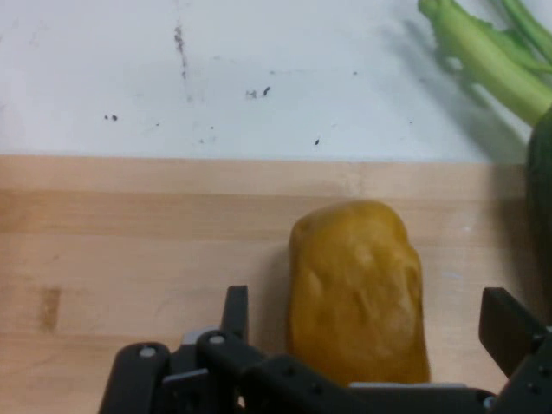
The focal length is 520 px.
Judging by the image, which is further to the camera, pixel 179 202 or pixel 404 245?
pixel 179 202

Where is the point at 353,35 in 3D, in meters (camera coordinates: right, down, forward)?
(0.048, -0.106, 0.324)

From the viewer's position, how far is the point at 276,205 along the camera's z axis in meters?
0.28

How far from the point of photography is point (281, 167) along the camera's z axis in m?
0.28

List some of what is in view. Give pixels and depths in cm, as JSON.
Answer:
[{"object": "yellow potato", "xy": [356, 291], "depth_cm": 20.5}]

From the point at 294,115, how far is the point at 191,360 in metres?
0.20

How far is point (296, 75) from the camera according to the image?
0.31m

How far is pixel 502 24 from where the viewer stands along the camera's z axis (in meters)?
0.32

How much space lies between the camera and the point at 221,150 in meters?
0.29

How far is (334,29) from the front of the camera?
32.6cm

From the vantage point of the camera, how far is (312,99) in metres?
0.31

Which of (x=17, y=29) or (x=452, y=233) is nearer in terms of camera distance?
(x=452, y=233)

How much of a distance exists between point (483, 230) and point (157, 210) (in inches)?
6.60

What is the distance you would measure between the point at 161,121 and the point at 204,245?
84 millimetres

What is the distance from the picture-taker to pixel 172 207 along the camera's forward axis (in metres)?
0.28

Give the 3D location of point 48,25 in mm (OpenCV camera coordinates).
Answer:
(-144, -114, 334)

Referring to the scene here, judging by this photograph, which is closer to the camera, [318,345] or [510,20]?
[318,345]

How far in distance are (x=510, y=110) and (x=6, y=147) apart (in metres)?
0.28
